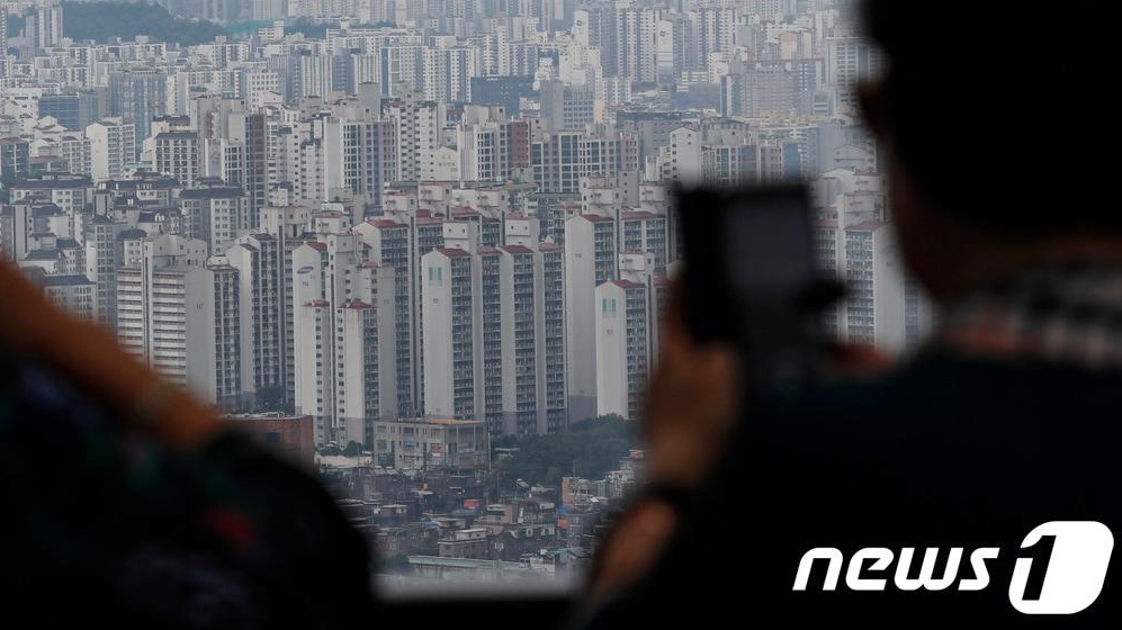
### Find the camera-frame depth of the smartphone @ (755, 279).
5.9 feet.

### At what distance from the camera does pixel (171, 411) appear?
6.2 feet.

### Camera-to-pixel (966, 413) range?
5.1 feet.

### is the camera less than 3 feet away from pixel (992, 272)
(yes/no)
No.

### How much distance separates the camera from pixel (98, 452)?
5.8 feet.

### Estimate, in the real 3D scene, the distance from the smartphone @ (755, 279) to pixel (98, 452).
1.6 feet.

